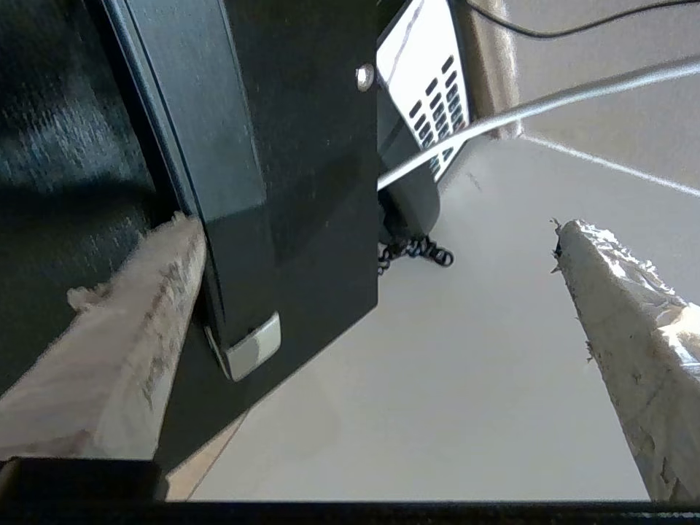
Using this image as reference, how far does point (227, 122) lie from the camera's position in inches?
5.04

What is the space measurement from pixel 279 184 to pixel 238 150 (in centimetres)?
2.3

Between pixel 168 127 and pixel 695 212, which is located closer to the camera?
pixel 168 127

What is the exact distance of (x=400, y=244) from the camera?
467 millimetres

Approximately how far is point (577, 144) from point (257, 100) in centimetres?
38.5

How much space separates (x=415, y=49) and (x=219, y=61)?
0.279 meters

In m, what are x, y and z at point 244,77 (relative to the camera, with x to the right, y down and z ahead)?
(-0.029, -0.050, 0.128)

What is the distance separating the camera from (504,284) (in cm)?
44.7

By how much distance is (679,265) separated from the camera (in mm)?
394

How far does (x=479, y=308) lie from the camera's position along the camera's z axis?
447 millimetres

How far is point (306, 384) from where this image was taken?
1.593 feet

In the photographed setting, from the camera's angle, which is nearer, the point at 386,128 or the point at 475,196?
the point at 386,128

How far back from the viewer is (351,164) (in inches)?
7.15

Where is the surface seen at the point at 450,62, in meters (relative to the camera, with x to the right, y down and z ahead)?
(0.085, -0.171, 0.403)

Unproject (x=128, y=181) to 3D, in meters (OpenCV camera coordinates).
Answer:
(-0.058, -0.021, 0.122)

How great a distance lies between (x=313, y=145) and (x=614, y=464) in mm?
351

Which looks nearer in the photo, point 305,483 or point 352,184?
point 352,184

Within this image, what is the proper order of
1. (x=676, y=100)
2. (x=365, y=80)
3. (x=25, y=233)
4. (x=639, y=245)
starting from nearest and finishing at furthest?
(x=25, y=233), (x=365, y=80), (x=676, y=100), (x=639, y=245)

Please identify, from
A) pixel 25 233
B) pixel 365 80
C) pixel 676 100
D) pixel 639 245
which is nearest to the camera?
pixel 25 233

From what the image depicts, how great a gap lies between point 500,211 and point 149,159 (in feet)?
1.350

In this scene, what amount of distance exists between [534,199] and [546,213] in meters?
0.019

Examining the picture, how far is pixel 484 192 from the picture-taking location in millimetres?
494

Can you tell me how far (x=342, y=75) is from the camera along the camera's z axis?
15.9 cm
